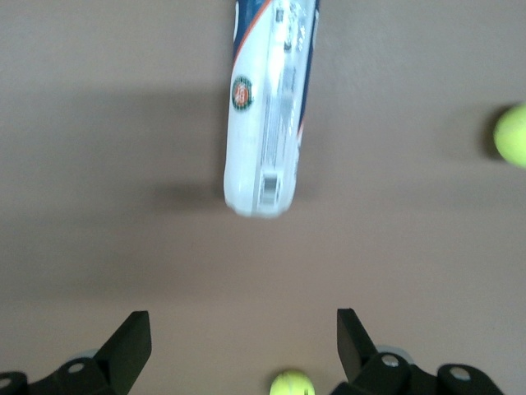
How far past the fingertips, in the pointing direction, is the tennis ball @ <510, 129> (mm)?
Close to 167 mm.
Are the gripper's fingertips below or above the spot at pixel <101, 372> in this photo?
The gripper's fingertips appear above the spot at pixel <101, 372> in the photo.
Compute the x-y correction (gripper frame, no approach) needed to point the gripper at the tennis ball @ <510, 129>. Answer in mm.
You'd move 262 mm right and 111 mm up.
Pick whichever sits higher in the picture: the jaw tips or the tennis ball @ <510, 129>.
In the picture, the tennis ball @ <510, 129> appears higher than the jaw tips.
